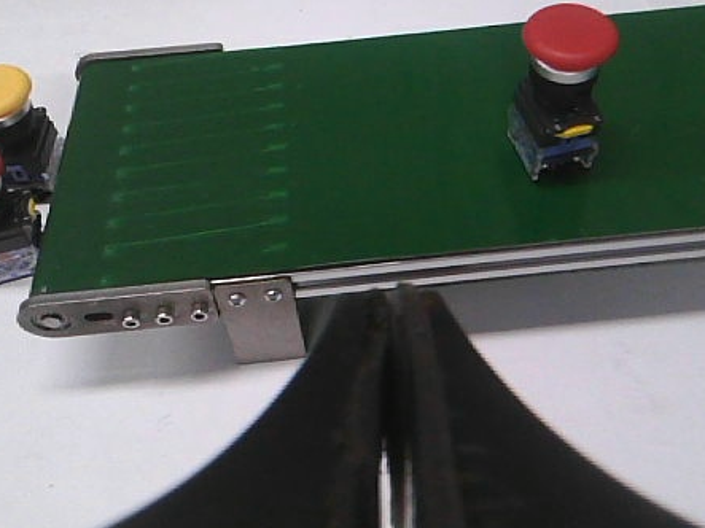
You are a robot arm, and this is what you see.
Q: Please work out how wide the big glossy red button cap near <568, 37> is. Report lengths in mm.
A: Close to 38 mm.
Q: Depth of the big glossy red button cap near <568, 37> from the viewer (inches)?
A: Estimated at 12.5 in.
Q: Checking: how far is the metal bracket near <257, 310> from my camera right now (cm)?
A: Around 34.7 cm.
